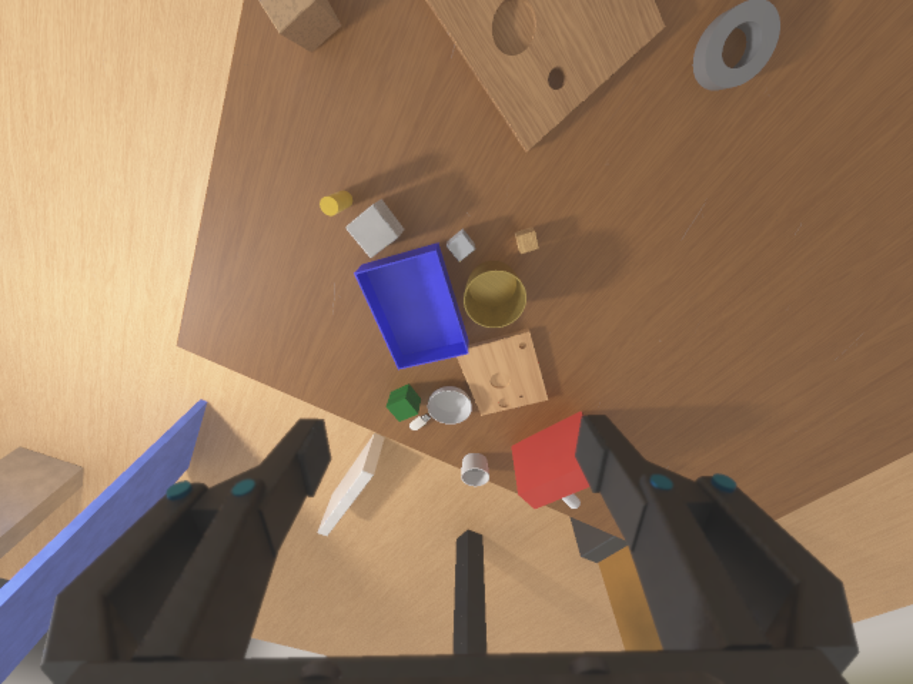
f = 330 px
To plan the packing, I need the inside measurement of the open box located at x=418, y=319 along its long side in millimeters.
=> Approx. 144 mm
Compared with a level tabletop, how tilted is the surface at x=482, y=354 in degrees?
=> Approx. 1°
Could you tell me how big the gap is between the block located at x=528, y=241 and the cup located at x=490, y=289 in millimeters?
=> Approx. 21 mm
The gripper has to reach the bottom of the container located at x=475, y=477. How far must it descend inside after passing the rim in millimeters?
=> Approx. 29 mm
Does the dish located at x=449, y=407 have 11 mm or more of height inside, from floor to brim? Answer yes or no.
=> Yes
